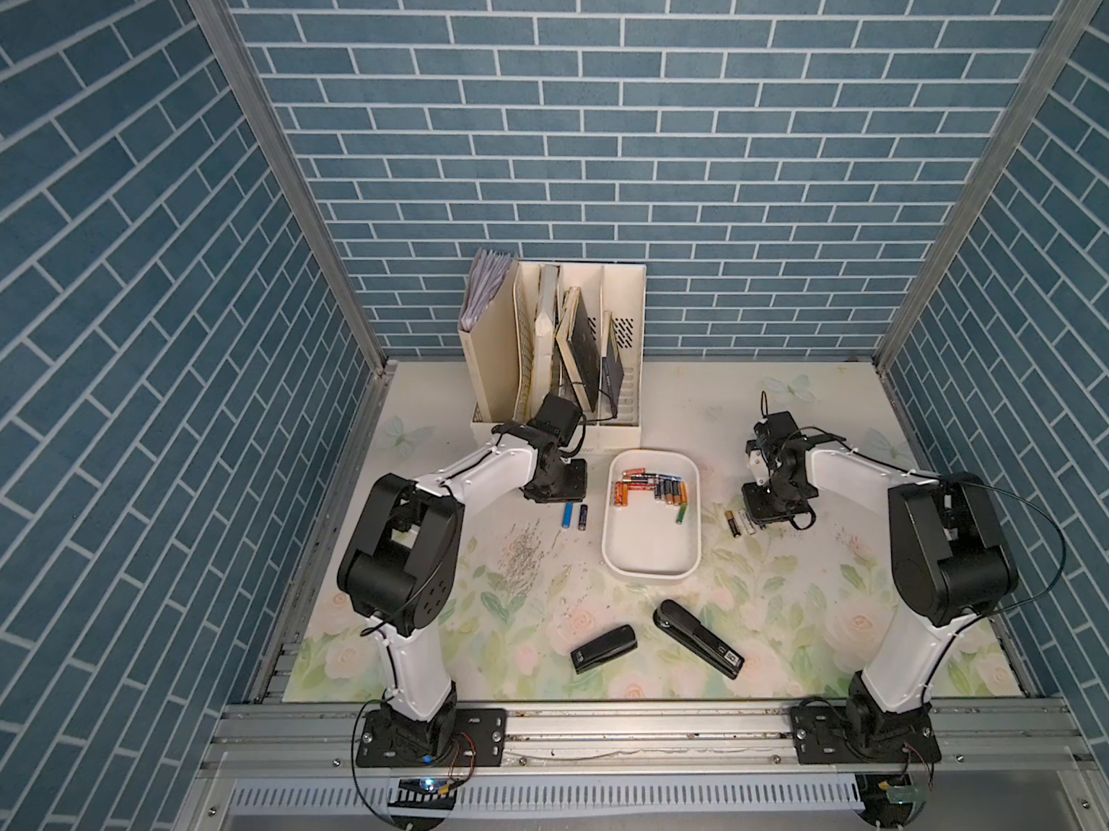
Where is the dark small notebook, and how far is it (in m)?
(615, 371), 1.188 m
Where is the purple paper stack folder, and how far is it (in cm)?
(489, 271), 95.8 cm
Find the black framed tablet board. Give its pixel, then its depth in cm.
(581, 351), 102.3 cm
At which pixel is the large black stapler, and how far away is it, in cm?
(701, 640), 80.8 cm
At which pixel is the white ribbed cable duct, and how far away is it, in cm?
(366, 794), 71.5 cm
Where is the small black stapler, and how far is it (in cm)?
(599, 651), 79.5 cm
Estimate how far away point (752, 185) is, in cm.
94.7
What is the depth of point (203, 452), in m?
0.734
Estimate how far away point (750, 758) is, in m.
0.746
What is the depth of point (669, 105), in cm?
84.7
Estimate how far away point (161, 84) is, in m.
0.678
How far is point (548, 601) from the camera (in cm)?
88.0
